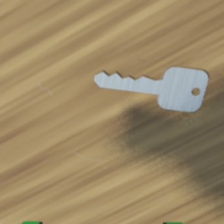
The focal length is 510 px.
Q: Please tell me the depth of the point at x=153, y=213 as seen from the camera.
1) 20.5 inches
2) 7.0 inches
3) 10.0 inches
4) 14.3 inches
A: 3
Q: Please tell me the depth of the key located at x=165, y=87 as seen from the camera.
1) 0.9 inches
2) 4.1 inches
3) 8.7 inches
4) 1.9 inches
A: 3
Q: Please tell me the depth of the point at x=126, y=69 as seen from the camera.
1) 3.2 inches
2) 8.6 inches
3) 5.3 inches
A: 2
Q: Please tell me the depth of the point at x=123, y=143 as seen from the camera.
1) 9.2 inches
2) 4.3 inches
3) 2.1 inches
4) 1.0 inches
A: 1
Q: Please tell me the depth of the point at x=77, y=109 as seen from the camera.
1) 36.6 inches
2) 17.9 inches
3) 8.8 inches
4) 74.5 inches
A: 3
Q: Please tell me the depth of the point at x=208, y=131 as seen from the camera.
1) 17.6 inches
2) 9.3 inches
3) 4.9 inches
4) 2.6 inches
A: 2
